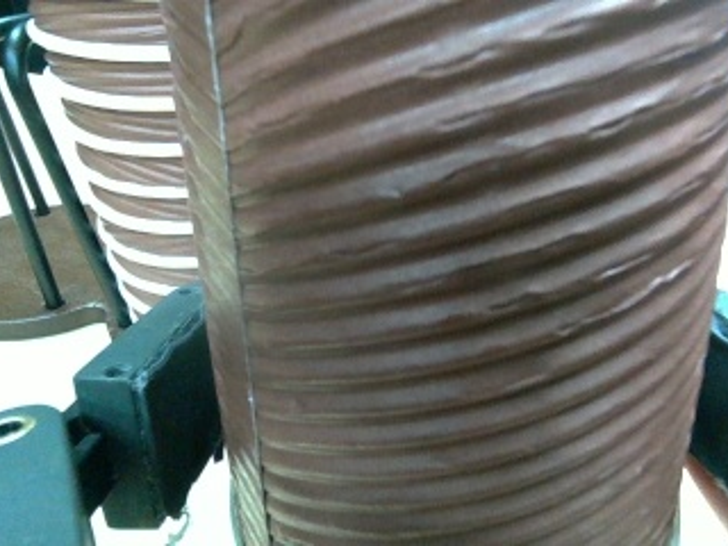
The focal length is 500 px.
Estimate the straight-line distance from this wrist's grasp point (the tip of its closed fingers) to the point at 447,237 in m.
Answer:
0.069

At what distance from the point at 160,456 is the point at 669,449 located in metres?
0.068

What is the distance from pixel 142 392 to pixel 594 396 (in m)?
0.054

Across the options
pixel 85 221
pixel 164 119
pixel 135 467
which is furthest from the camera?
pixel 85 221

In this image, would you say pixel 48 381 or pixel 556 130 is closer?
pixel 556 130

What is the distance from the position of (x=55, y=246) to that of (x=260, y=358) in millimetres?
266

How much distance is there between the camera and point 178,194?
16.6cm

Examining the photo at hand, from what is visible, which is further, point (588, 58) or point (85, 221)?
point (85, 221)

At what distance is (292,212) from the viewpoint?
0.046 meters

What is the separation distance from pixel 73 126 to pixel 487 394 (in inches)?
6.65

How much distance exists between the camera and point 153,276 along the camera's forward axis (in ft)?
0.621

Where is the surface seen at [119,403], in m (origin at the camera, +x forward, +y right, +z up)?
(0.065, -0.031, -0.017)

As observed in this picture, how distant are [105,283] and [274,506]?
0.180m

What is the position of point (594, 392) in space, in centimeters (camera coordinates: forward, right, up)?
(5.2, 2.5, -1.3)

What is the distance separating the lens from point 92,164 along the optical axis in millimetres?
170

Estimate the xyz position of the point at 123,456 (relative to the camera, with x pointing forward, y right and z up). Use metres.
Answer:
(0.067, -0.031, -0.024)

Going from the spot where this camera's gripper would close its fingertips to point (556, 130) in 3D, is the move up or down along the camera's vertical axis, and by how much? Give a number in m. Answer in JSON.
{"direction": "up", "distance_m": 0.019}

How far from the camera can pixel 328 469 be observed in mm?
56

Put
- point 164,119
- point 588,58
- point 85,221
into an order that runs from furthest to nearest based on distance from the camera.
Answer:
point 85,221
point 164,119
point 588,58

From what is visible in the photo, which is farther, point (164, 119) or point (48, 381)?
point (48, 381)

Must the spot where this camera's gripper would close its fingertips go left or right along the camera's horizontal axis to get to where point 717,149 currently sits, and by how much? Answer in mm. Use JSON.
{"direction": "right", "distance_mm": 19}

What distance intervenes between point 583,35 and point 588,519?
54 mm

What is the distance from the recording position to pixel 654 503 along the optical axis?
2.51 inches

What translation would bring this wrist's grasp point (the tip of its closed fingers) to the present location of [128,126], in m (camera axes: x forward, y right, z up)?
(0.044, -0.089, 0.051)

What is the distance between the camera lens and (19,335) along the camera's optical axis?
23.1cm

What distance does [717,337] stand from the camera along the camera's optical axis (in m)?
0.069

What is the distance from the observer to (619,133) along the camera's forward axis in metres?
0.043
